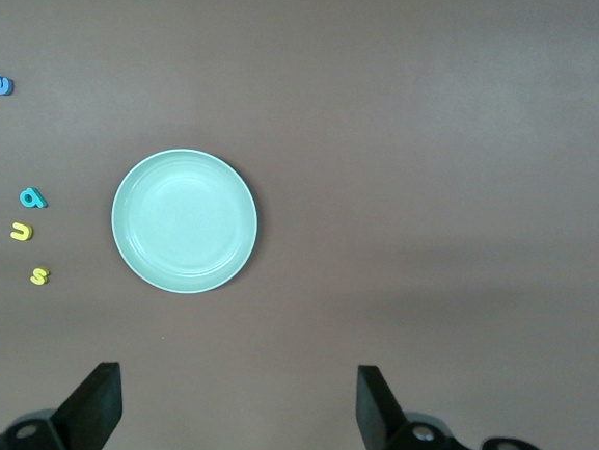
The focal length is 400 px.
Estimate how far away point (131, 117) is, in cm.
54.8
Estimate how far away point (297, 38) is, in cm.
52.9
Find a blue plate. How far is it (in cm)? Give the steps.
Location: (185, 216)
Edges: (111, 221), (256, 221)
Size in pixels = 256 − 111 = 145 px
True size ≈ 19.9 cm
Depth = focal length × true size ÷ size in pixels = 400 × 19.9 ÷ 145 = 54.9 cm
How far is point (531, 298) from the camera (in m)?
0.586
